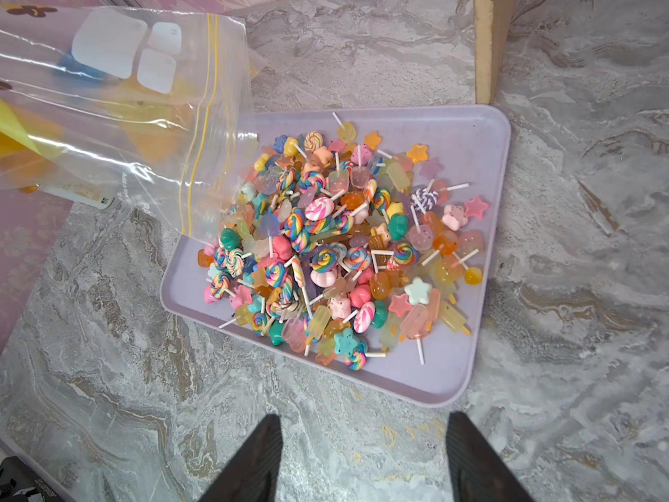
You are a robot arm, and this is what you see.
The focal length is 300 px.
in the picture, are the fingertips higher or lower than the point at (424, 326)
lower
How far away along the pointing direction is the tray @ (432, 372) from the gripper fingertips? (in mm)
127
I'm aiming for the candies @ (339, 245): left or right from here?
left
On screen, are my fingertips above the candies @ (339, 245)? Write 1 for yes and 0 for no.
0
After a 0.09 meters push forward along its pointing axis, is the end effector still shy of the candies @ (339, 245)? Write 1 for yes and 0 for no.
1
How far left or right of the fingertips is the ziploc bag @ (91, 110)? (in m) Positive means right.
-0.167
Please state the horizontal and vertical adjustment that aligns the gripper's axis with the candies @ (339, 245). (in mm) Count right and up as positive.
(-22, -33)
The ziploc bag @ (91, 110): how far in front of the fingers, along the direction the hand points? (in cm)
13.9
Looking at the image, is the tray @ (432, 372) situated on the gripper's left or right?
right
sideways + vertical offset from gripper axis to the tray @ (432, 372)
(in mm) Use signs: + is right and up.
(60, -108)
